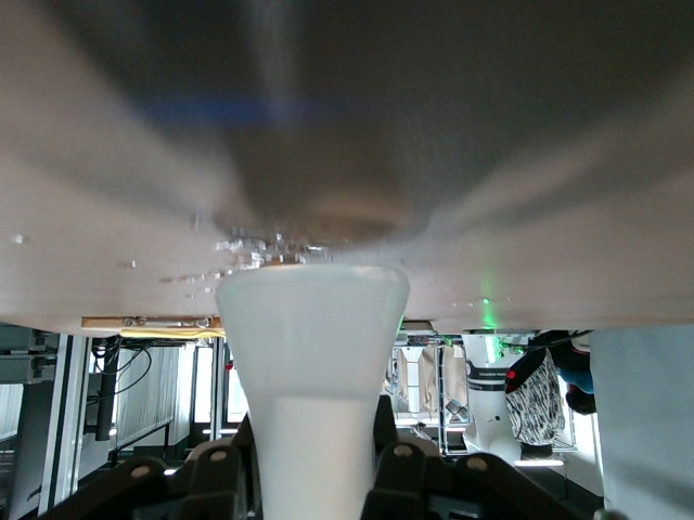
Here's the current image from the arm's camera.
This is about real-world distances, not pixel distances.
Next, the distance between the spot at pixel (303, 233) and the spot at pixel (163, 273). approx. 4.7 inches
the depth at the spot at pixel (360, 373)? approx. 5.3 inches
Checking: how far is the spot at pixel (609, 264) from my camera right now? approx. 8.5 inches
How far is the spot at pixel (303, 233) from where the picture was taken? approx. 6.1 inches
How far does the spot at pixel (368, 389) sit from the spot at pixel (609, 264)? approx. 6.2 inches
Can you tell how far the spot at pixel (368, 389) is from the camera? approx. 5.4 inches
Looking at this photo, what's the depth of the spot at pixel (163, 273)? approx. 9.3 inches
